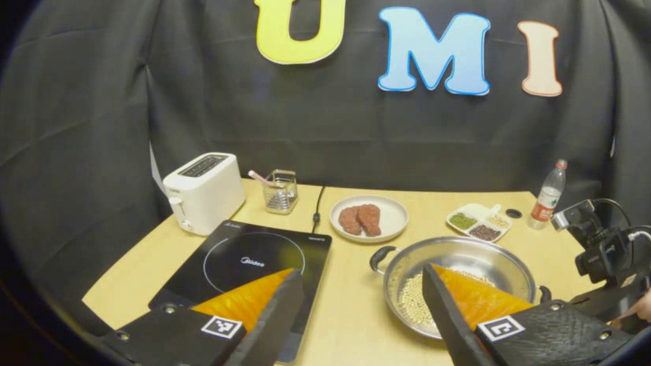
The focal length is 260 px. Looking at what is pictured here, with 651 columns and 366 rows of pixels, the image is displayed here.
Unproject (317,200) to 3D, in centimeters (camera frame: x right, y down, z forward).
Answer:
(-2.9, 6.8, 84.0)

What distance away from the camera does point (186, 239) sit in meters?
0.612

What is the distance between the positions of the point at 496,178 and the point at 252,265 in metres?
0.896

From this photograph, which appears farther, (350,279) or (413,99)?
(413,99)

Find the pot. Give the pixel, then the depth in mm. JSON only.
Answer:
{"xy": [483, 247], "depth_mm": 477}

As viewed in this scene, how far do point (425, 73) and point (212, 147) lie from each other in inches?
34.09

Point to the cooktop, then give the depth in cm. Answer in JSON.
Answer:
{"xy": [240, 254], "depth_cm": 51.3}

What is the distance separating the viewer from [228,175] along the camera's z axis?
0.699 meters

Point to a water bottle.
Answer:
[548,196]

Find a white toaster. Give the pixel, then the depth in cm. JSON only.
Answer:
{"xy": [202, 192], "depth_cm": 58.5}

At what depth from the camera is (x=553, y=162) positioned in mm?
728

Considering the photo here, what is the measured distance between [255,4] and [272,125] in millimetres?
527

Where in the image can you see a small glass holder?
[279,190]

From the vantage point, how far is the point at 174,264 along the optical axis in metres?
0.513

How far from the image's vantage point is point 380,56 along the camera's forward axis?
0.693 m

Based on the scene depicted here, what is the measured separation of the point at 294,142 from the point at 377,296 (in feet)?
2.093

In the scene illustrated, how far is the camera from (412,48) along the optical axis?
659 mm

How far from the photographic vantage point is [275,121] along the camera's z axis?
85.8 centimetres

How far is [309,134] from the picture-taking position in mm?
861

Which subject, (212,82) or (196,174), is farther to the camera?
(212,82)

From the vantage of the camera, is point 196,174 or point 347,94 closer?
point 196,174

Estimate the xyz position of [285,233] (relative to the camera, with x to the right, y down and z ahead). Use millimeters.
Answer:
(-98, 140, 592)
